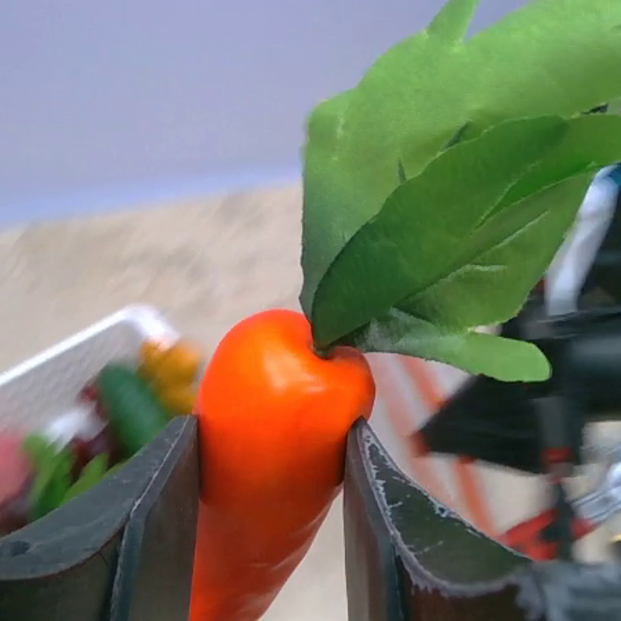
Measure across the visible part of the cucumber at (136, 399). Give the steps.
True span ≈ 3.7 cm
Endpoints: (108, 417), (153, 390)
Span in the image = √((153 - 108)² + (417 - 390)²) = 52 px
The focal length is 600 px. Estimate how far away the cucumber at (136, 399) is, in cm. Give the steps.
Distance from the camera = focal length · true span / span in the image = 600 · 3.7 / 52 = 42.7 cm
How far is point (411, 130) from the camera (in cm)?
11.6
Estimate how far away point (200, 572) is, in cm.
14.9
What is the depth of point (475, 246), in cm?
12.2
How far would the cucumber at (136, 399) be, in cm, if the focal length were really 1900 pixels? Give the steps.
Distance from the camera = focal length · true span / span in the image = 1900 · 3.7 / 52 = 135.2 cm
